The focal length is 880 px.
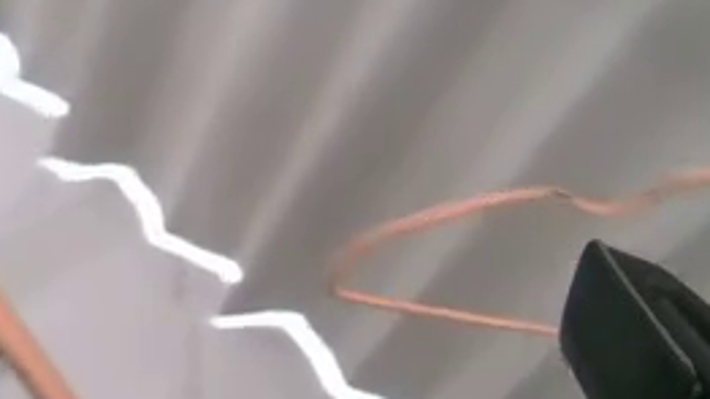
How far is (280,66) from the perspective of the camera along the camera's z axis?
4.240ft

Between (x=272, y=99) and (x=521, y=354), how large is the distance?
505 millimetres

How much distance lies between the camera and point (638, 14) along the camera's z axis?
3.275 feet

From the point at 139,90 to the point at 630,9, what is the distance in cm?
77.7

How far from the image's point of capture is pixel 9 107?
5.129 feet

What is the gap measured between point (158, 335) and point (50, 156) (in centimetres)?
40.9

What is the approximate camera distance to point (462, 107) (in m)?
1.160

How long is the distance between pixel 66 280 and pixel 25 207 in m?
0.164

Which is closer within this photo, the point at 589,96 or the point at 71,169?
the point at 589,96

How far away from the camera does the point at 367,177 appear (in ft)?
4.200

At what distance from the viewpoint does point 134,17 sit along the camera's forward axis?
1.364m

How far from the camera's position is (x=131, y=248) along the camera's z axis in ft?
4.839

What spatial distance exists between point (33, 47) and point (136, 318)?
57.1cm

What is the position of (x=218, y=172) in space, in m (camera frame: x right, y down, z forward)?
(-0.229, -0.046, 1.438)

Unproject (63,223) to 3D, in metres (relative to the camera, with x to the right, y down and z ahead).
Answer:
(-0.498, 0.037, 1.441)

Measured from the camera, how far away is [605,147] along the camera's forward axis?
1.069 metres

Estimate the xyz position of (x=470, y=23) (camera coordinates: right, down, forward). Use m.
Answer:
(0.127, -0.206, 1.112)

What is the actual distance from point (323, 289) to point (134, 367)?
32.4cm

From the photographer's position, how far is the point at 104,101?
4.807 ft

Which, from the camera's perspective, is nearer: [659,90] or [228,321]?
[659,90]

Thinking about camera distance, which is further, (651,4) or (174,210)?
(174,210)
